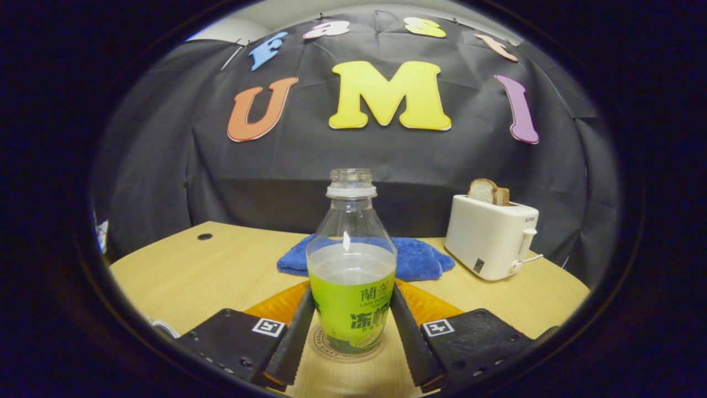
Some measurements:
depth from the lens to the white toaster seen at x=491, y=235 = 25.4 centimetres
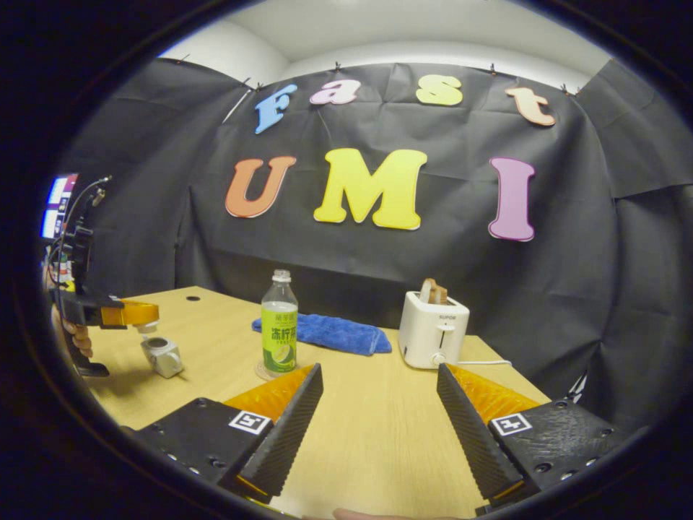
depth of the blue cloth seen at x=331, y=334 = 56.4 centimetres
